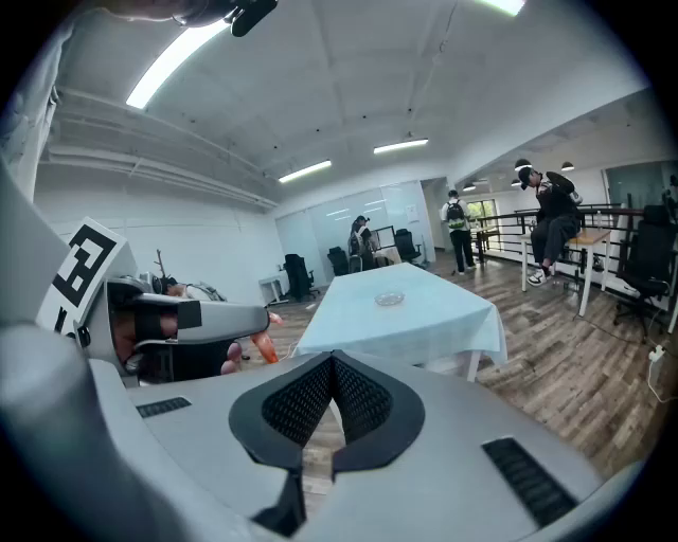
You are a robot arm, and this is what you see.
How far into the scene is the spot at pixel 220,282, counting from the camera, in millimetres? I'd estimate 2601 mm.
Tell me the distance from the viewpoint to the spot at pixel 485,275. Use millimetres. It's 2233 mm away.
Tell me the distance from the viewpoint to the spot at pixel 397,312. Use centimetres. Estimated at 66.3 cm.
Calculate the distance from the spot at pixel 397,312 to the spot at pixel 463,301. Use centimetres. Best guess: 29.2 cm.
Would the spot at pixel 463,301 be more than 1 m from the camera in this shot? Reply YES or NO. NO
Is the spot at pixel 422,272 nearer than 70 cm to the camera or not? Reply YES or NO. NO
